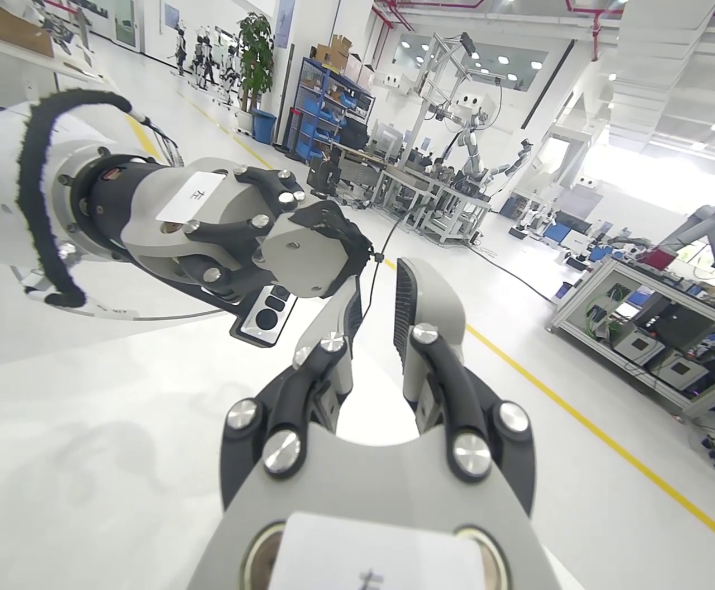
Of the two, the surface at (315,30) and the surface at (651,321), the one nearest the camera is the surface at (651,321).
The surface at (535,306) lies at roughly 3.27 m from the camera.
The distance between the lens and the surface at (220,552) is 0.04 m.
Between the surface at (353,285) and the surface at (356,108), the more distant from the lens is the surface at (356,108).
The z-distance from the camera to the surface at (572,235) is 5.49 m.
